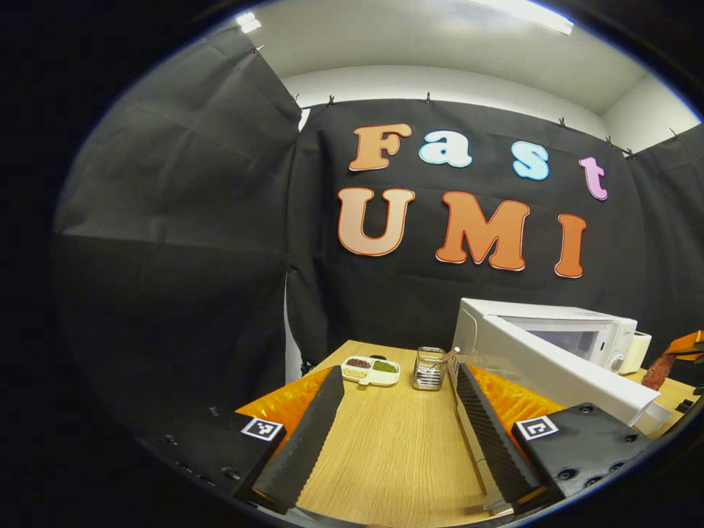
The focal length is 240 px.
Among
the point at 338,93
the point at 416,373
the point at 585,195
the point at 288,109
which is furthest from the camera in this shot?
the point at 338,93

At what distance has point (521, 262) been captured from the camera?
2.430 ft

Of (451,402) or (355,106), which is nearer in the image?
(451,402)

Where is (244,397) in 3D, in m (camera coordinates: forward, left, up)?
(0.715, 0.456, -0.580)

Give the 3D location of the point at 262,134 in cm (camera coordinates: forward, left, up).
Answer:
(79.8, 40.7, 60.6)

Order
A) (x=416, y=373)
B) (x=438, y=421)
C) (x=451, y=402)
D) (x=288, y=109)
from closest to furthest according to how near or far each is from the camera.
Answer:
1. (x=438, y=421)
2. (x=451, y=402)
3. (x=416, y=373)
4. (x=288, y=109)

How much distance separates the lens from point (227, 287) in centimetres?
69.9

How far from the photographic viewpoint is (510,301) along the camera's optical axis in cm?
75.2

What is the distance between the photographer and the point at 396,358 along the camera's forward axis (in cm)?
70.9

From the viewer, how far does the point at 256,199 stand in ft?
2.714

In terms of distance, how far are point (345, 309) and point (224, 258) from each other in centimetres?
53.9

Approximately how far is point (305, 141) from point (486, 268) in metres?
1.102

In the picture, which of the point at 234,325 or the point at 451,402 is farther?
the point at 234,325

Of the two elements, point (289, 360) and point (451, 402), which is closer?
point (451, 402)

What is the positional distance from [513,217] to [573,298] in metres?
0.496

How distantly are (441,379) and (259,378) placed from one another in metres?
0.728

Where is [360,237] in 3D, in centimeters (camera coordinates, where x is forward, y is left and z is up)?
(94.9, -3.3, 12.4)

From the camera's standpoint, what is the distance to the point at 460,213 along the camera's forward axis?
826 millimetres

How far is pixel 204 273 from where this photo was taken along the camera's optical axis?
0.613 m

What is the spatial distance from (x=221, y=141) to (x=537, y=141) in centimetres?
136.8

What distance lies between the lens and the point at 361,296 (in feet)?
3.094

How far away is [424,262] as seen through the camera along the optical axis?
864 millimetres

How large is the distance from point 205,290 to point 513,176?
49.36 inches
